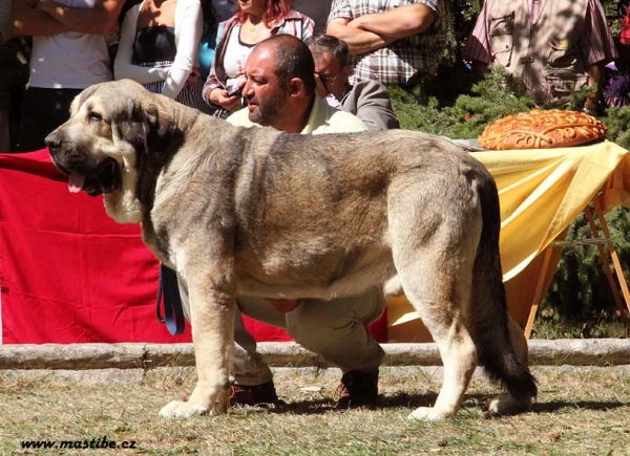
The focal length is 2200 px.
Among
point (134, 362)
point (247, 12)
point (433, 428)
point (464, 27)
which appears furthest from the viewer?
point (464, 27)

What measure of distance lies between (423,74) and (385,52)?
464mm

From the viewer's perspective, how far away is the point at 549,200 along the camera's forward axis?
14.4m

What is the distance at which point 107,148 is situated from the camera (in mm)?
10758

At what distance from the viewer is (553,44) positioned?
1848 cm

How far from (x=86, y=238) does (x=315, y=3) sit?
5662 mm

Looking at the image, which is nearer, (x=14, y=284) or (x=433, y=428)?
(x=433, y=428)

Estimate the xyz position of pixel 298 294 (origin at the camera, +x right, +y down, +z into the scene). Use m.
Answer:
(-0.08, 0.34, 11.43)

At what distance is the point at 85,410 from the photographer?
11.8 m

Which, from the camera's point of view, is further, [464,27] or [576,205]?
[464,27]

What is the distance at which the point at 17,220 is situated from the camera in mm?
14555

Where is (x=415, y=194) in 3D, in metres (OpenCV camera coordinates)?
(0.49, -0.16, 10.79)

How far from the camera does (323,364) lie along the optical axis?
14.4 metres

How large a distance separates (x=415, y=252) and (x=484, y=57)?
878cm

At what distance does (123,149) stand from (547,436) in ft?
8.24

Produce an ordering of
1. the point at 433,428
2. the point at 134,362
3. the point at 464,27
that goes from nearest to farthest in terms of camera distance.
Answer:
the point at 433,428, the point at 134,362, the point at 464,27

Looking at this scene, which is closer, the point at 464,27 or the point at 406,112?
the point at 406,112

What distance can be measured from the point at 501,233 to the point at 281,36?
2.42 meters

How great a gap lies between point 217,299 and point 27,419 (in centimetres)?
121

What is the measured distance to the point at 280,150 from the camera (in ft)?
36.8

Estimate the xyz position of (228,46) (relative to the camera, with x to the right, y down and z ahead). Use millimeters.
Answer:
(-671, -1407, 17031)

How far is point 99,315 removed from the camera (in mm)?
14648

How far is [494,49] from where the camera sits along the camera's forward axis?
19.1 meters
